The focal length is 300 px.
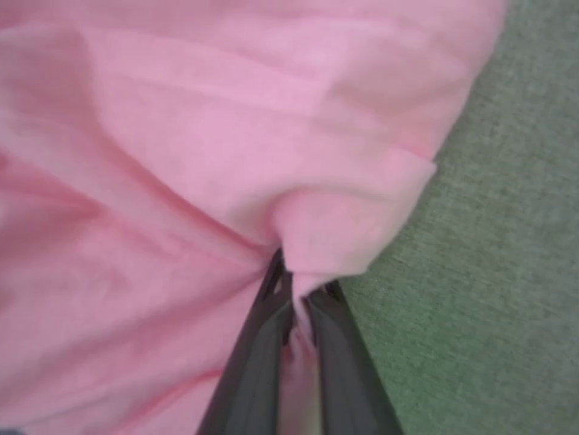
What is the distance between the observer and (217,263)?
0.320 feet

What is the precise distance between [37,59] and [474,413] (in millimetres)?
190

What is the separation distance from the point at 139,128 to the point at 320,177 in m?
0.064

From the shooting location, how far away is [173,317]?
10.0cm

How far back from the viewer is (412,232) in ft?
0.308

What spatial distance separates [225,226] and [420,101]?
7.0 cm

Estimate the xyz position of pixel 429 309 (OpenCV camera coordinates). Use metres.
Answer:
(0.045, 0.030, 0.095)

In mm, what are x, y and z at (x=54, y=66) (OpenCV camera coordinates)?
(-81, -52, 101)

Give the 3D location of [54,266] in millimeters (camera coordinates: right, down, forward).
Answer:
(-82, 17, 104)

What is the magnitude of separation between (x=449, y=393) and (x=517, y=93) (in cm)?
10.1

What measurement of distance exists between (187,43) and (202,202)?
5.3 centimetres

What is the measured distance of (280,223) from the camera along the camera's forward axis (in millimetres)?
91

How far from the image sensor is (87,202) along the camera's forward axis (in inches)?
4.12

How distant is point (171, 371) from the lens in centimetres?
9.9

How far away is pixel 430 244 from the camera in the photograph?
94mm

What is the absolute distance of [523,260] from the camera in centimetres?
9.2

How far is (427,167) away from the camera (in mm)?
88

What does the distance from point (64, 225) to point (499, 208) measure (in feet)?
0.481
